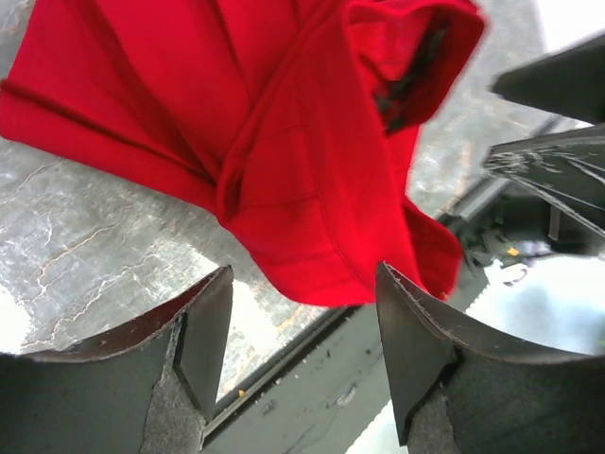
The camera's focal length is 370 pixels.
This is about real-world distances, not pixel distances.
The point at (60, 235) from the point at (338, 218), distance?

Approx. 17.9 centimeters.

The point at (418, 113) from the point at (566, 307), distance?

Approx. 56.1 centimeters.

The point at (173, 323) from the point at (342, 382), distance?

Approx. 31.2 centimeters.

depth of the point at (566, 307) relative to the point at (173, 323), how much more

Approx. 56.0 centimeters.

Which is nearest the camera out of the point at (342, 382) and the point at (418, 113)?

The point at (418, 113).

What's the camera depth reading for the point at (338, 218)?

Approx. 21.0 centimeters.

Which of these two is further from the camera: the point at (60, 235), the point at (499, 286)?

The point at (499, 286).

